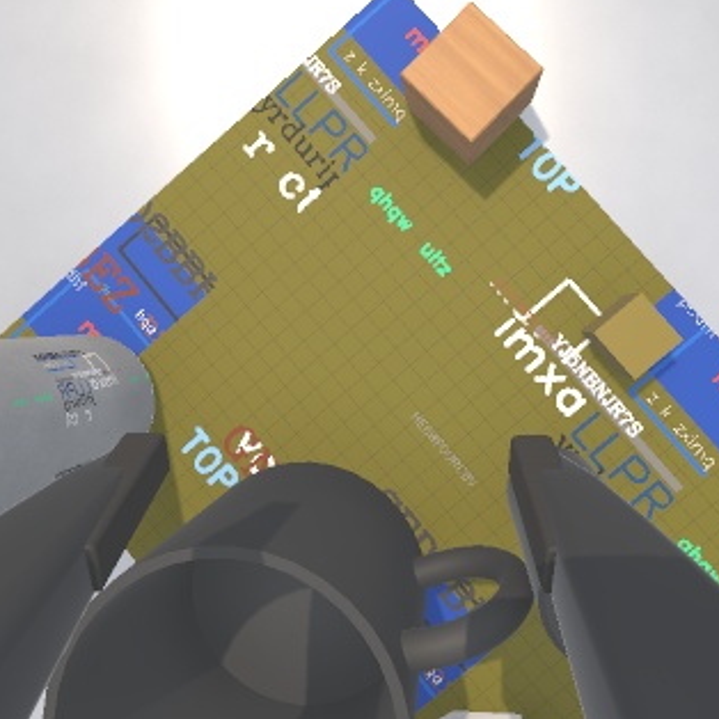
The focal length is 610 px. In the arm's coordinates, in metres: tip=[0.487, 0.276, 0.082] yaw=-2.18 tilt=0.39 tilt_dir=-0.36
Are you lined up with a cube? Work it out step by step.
Cube: pixel (633, 335)
Spot straight below the gripper: (393, 386)
Error right in the image ≈ 0.081 m
Error up in the image ≈ 0.020 m
Image right, in the arm's axes = (cos(yaw), sin(yaw)) = (cos(-2.18), sin(-2.18)) = (-0.572, -0.820)
Image up, in the arm's axes = (-sin(yaw), cos(yaw)) = (0.820, -0.572)
Move = error right × image right + error up × image up = 0.081 × (-0.572, -0.820) + 0.020 × (0.820, -0.572) = (-0.030, -0.078) m
Goal = tip + move = (0.487, 0.276) + (-0.030, -0.078) = (0.457, 0.198) m
Distance to move = √((-0.030)² + (-0.078)²) = 0.084 m
Lined up (within 0.02 m)? 0.084 ≥ 0.02, so no
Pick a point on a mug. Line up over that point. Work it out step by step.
Mug: pixel (273, 626)
Spot straight below the gripper: (393, 386)
Error right in the image ≈ -0.044 m
Error up in the image ≈ -0.089 m
Image right, in the arm's axes = (cos(yaw), sin(yaw)) = (cos(-2.18), sin(-2.18)) = (-0.572, -0.820)
Image up, in the arm's axes = (-sin(yaw), cos(yaw)) = (0.820, -0.572)
Move = error right × image right + error up × image up = -0.044 × (-0.572, -0.820) + (-0.089) × (0.820, -0.572) = (-0.048, 0.087) m
Goal = tip + move = (0.487, 0.276) + (-0.048, 0.087) = (0.439, 0.363) m
Distance to move = √((-0.048)² + 0.087²) = 0.099 m
Lined up to begin with (within 0.02 m)? 0.099 ≥ 0.02, so no
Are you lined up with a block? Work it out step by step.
Block: pixel (470, 83)
Spot straight below the gripper: (393, 386)
Error right in the image ≈ 0.027 m
Error up in the image ≈ 0.102 m
Image right, in the arm's axes = (cos(yaw), sin(yaw)) = (cos(-2.18), sin(-2.18)) = (-0.572, -0.820)
Image up, in the arm's axes = (-sin(yaw), cos(yaw)) = (0.820, -0.572)
Move = error right × image right + error up × image up = 0.027 × (-0.572, -0.820) + 0.102 × (0.820, -0.572) = (0.068, -0.080) m
Goal = tip + move = (0.487, 0.276) + (0.068, -0.080) = (0.555, 0.196) m
Distance to move = √(0.068² + (-0.080)²) = 0.105 m
Lined up (within 0.02 m)? 0.105 ≥ 0.02, so no
